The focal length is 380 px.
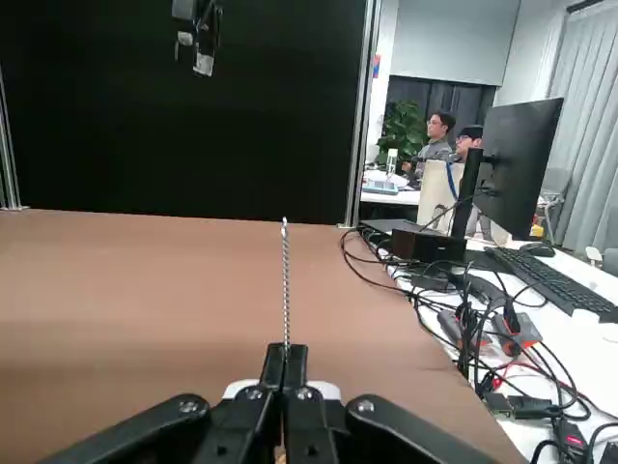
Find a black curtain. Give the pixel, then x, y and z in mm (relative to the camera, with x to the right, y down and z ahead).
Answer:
(194,145), at (-384, -292, 1237)

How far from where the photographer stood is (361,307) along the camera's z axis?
0.749 meters

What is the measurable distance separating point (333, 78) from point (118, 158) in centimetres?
75.4

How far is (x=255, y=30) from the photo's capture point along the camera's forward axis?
1156 millimetres

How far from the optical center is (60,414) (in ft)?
1.394

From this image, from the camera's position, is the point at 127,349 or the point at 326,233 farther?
the point at 326,233

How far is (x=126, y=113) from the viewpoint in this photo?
3.906ft

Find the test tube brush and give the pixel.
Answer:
[287, 284]

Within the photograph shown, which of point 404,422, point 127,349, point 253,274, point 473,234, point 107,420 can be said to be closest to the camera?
point 404,422

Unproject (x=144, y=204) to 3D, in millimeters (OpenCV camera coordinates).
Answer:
(-569, -100, 1277)

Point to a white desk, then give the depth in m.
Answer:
(570, 338), 0.704 m

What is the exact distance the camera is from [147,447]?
3.59 inches

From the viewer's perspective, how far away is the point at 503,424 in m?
0.480

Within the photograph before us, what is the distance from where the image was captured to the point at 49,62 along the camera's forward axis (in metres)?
1.130

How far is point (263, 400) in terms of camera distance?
0.357 ft

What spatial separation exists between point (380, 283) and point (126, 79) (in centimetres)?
99.5

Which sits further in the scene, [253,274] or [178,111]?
[178,111]

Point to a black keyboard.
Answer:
(555, 278)

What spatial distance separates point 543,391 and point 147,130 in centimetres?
123.6

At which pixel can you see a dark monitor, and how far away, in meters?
[521,159], 0.905 meters

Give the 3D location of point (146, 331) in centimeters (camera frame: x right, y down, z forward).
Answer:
(-26.7, 15.9, 60.6)

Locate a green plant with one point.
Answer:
(405,127)

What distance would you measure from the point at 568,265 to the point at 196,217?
1215mm
